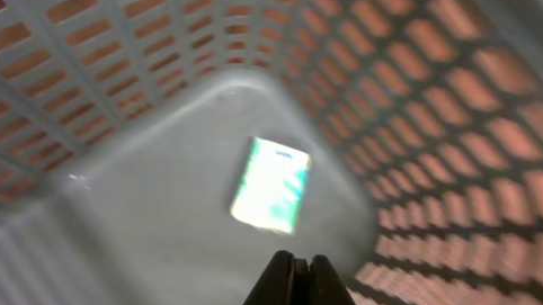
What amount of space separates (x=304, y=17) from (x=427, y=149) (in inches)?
5.09

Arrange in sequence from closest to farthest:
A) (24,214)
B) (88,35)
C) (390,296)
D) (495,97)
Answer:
(495,97), (88,35), (390,296), (24,214)

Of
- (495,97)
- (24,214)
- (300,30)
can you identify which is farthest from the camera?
(24,214)

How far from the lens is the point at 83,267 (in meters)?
0.312

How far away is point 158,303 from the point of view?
0.313 m

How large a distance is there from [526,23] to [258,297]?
158 millimetres

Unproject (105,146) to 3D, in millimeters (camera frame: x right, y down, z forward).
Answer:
(-142, -5, 326)

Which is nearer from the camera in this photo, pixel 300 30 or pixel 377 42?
pixel 377 42

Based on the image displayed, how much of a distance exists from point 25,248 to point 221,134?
18.1 cm

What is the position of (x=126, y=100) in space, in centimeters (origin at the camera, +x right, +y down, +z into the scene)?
(-11.3, -4.1, 29.6)

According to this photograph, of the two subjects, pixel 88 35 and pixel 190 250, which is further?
pixel 190 250

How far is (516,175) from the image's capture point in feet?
0.629

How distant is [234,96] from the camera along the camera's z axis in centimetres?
36.5

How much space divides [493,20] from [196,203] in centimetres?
26.8

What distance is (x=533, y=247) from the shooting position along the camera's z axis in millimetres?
183

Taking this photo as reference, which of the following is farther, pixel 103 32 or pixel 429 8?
pixel 103 32

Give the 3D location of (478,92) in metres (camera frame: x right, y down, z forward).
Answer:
(0.110, -0.032, 0.184)

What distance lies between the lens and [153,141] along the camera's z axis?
1.126 ft

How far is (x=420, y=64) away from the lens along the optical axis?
0.204 m

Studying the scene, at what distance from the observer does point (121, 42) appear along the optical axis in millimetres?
237

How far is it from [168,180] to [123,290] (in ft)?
0.315

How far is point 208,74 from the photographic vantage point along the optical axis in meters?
0.346

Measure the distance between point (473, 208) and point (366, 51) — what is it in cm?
12.4
